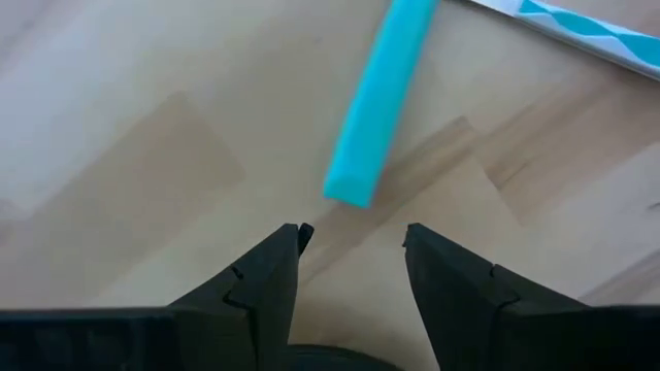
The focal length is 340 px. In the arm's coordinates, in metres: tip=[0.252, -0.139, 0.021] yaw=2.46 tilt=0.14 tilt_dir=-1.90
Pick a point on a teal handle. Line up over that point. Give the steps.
Teal handle: at (374, 111)
Spot straight below the gripper: (356, 211)
Offset right in the image ≈ 0.005 m
Offset up in the image ≈ 0.041 m
Image right, in the arm's axes = (cos(yaw), sin(yaw)) = (cos(2.46), sin(2.46)) = (-0.777, 0.630)
Image up, in the arm's axes = (-sin(yaw), cos(yaw)) = (-0.630, -0.777)
Move = offset right · image right + offset up · image up = 0.005 · (-0.777, 0.630) + 0.041 · (-0.630, -0.777) = (-0.030, -0.029) m
Goal = tip + move = (0.252, -0.139) + (-0.030, -0.029) = (0.222, -0.168) m
Length of the move = √((-0.030)² + (-0.029)²) = 0.042 m
Lined up already (within 0.02 m)? 0.042 ≥ 0.02, so no
